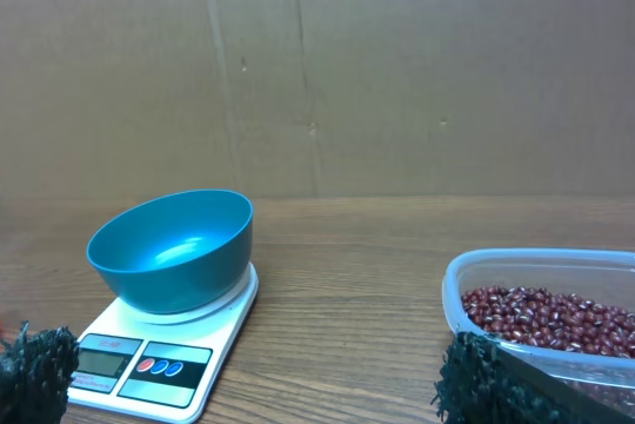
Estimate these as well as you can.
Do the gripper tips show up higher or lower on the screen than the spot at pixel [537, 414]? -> higher
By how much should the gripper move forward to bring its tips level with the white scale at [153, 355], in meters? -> 0.183
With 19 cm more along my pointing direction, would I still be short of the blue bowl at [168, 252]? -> yes
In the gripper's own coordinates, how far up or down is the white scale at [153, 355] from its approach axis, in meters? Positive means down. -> 0.187
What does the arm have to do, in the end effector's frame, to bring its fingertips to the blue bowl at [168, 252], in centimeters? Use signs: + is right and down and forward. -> [-11.6, 16.4, 32.2]
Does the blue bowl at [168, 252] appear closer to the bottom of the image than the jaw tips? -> no
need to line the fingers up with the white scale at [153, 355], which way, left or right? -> left
